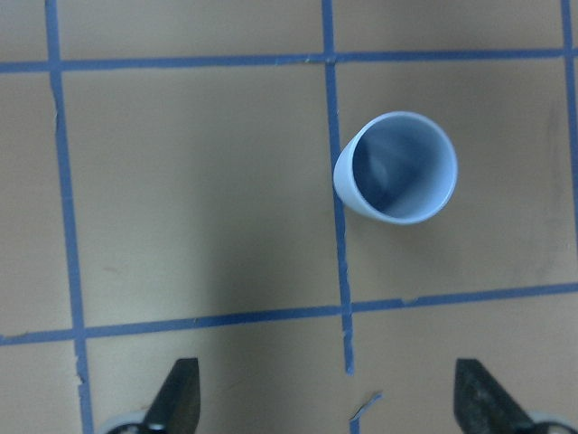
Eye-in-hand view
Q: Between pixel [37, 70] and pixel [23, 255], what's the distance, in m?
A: 0.174 m
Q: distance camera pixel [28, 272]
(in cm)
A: 39.4 cm
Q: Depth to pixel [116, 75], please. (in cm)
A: 39.2 cm
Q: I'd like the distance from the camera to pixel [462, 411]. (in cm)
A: 13.8 cm
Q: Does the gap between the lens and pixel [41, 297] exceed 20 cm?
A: yep
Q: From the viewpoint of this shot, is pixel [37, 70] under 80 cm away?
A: yep
